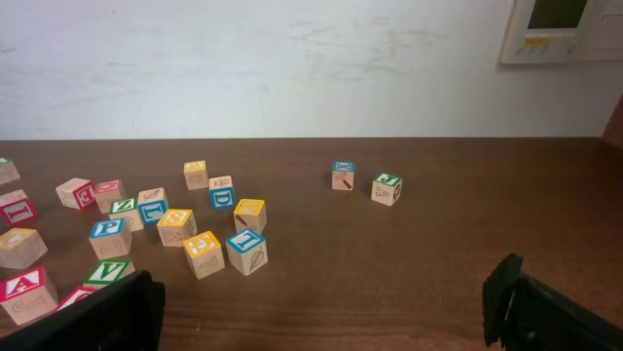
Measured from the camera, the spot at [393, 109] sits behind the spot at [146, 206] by 21.9 centimeters.
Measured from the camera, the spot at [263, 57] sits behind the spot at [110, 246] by 21.9 centimeters.
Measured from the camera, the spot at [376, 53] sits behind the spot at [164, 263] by 21.5 centimeters.
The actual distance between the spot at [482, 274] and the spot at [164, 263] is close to 33.4 centimeters.
